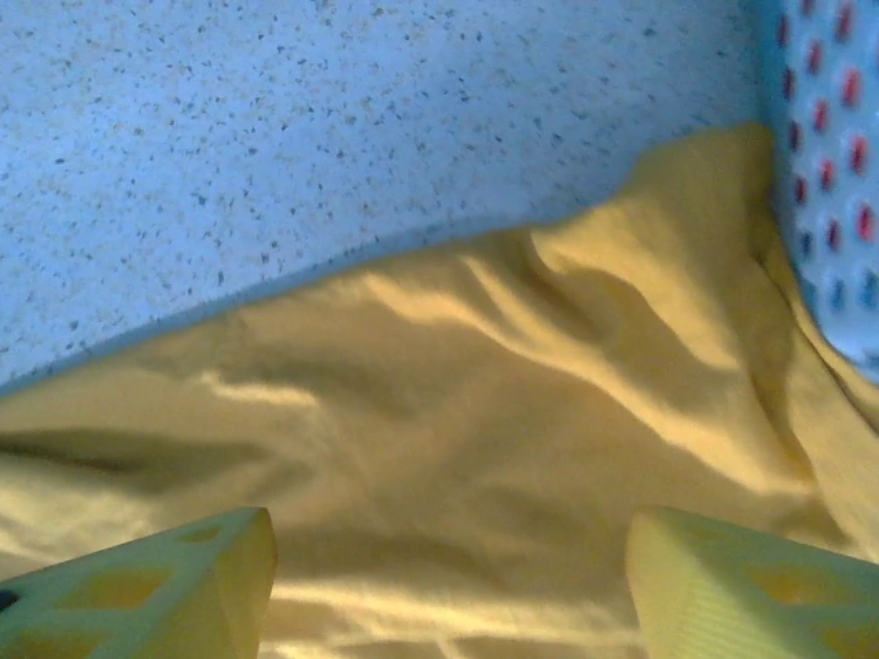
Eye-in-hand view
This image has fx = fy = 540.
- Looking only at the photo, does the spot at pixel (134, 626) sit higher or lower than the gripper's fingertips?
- Lower
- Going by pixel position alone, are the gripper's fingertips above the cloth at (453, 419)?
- No
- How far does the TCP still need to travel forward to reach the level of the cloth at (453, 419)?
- About 0.086 meters
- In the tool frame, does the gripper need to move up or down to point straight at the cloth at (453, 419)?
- Down
